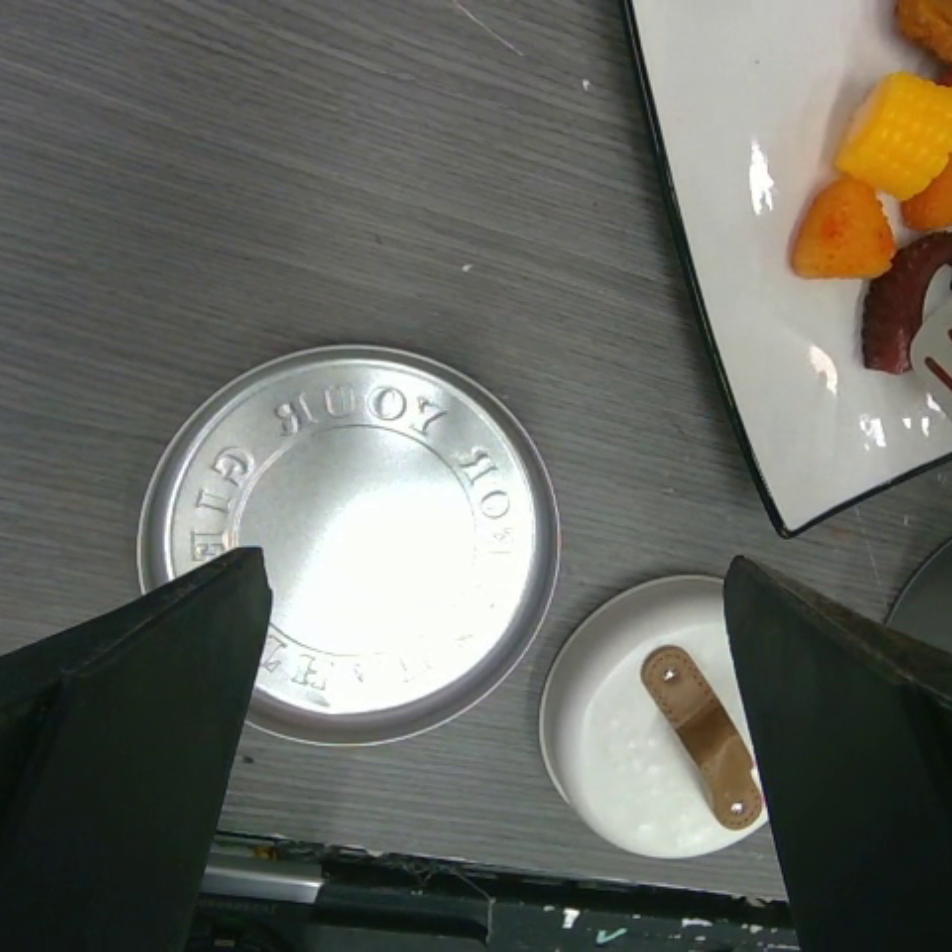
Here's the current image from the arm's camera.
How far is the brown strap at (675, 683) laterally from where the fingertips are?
6.2 cm to the right.
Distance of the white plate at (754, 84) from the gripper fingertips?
Approximately 20.3 cm.
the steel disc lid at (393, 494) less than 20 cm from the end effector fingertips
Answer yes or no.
Yes.
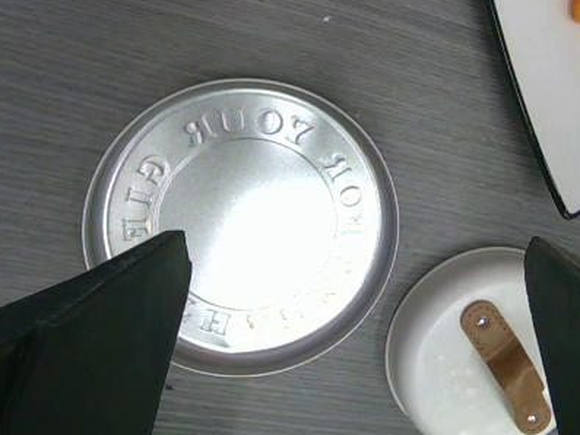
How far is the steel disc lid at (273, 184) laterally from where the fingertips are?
4.0 cm to the left.
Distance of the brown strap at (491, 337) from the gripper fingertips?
Approximately 15.0 cm.
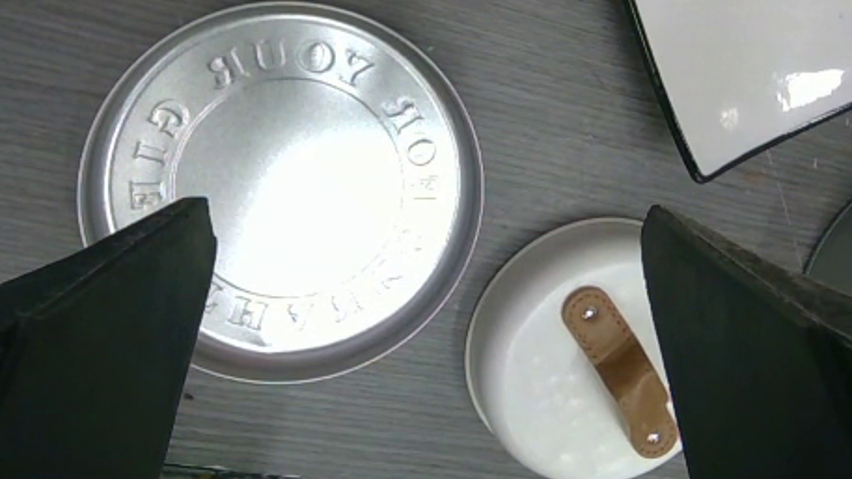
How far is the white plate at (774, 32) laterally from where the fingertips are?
13.1 cm to the right.
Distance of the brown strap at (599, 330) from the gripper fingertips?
Approximately 14.8 cm.
